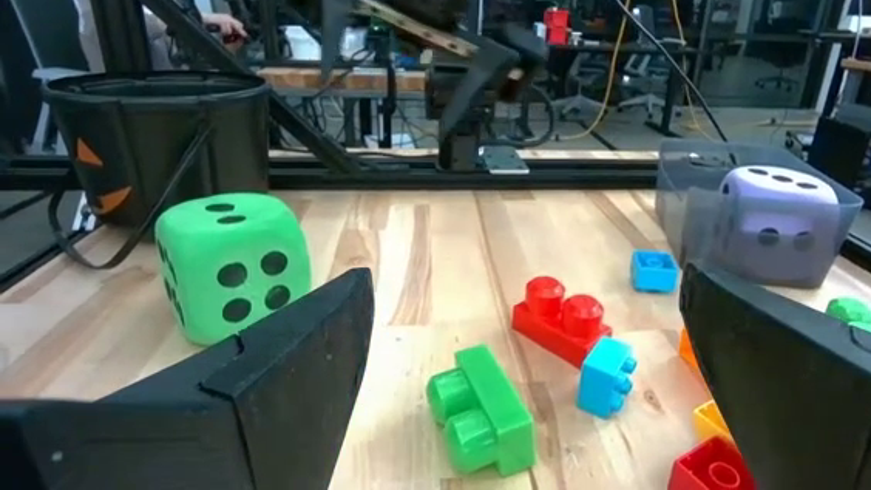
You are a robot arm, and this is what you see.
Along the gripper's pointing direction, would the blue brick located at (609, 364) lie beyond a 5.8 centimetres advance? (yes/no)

Yes.

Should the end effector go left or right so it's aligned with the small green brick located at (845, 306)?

Right.

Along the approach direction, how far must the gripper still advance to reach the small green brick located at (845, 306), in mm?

195 millimetres.

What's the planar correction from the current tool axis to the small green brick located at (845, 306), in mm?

Right 228 millimetres and down 125 millimetres.

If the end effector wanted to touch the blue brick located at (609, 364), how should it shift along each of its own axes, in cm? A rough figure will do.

Right 6 centimetres, down 13 centimetres and forward 14 centimetres.

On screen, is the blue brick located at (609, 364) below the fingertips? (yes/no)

Yes.

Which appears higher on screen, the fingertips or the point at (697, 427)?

The fingertips.

